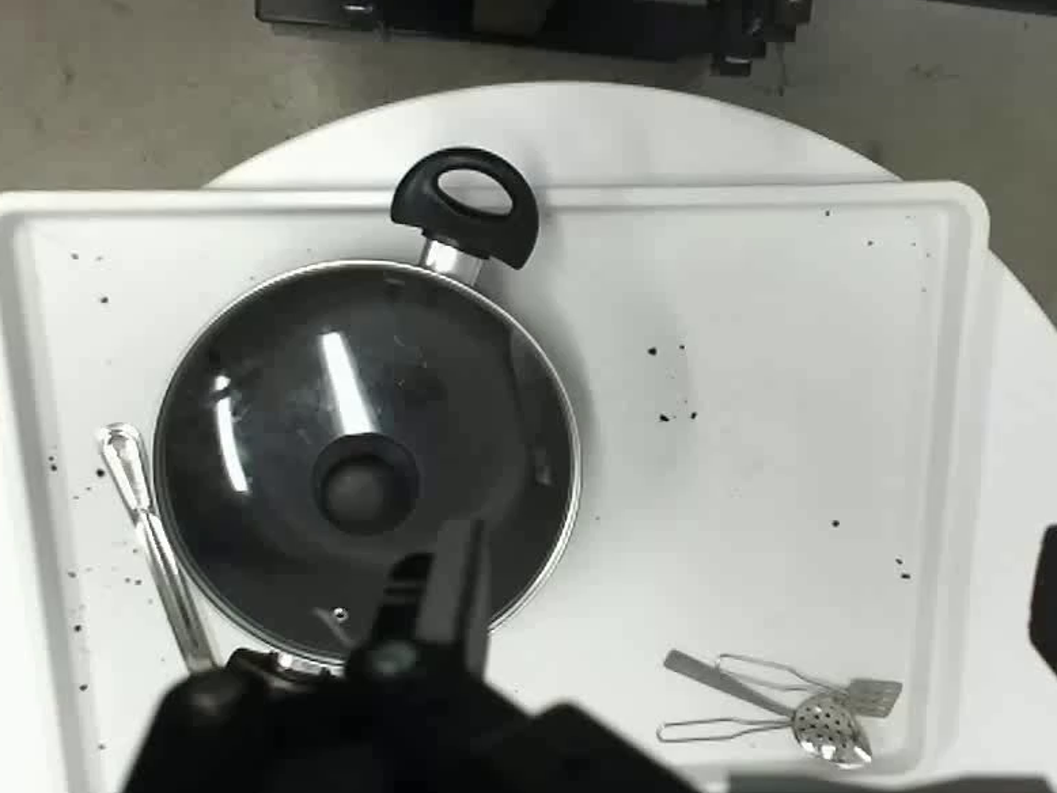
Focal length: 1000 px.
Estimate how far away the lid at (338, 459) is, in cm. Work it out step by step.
Physical size ≈ 26.1 cm
Opposite edges: (163, 505), (566, 400)
Apparent size = sqrt((566 - 163)^2 + (505 - 400)^2) = 416 px
Depth = focal length * physical size / apparent size = 1000 * 26.1 / 416 = 62.7 cm
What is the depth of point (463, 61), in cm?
136.6
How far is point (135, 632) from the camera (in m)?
0.739
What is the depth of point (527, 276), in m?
0.667
